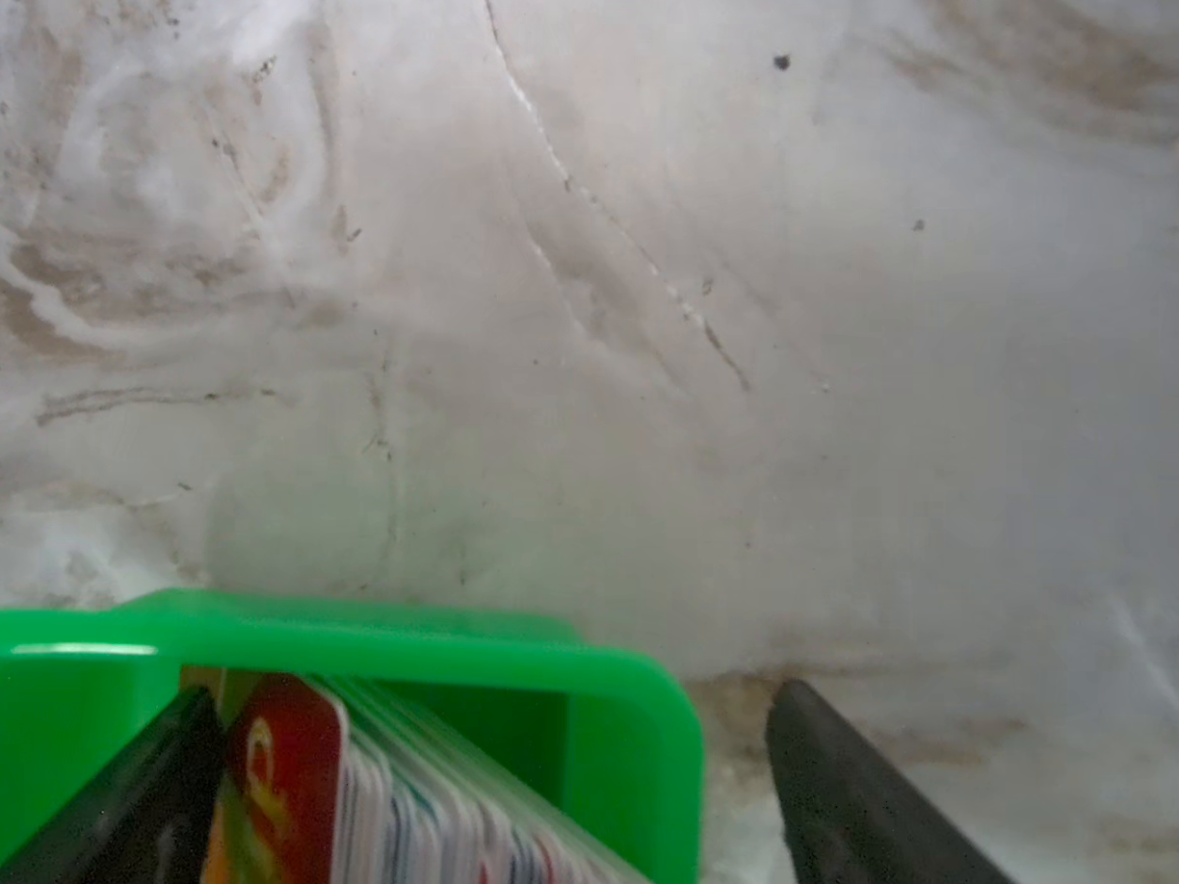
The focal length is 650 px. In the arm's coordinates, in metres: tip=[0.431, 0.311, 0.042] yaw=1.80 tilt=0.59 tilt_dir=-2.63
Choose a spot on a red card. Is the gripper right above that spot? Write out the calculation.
Red card: at (289, 779)
Spot straight below the gripper: (503, 721)
Gap right in the picture: about -0.023 m
Gap up in the picture: about 0.000 m
Picture right, in the arm's axes = (cos(yaw), sin(yaw)) = (cos(1.80), sin(1.80)) = (-0.227, 0.974)
Picture up, in the arm's axes = (-sin(yaw), cos(yaw)) = (-0.974, -0.227)
Move = gap right * picture right + gap up * picture up = -0.023 * (-0.227, 0.974) + 0.000 * (-0.974, -0.227) = (0.005, -0.022) m
Target = tip + move = (0.431, 0.311) + (0.005, -0.022) = (0.436, 0.289) m
Length of the move = sqrt(0.005^2 + (-0.022)^2) = 0.023 m
Lined up (within 0.02 m)? 0.023 >= 0.02, so no
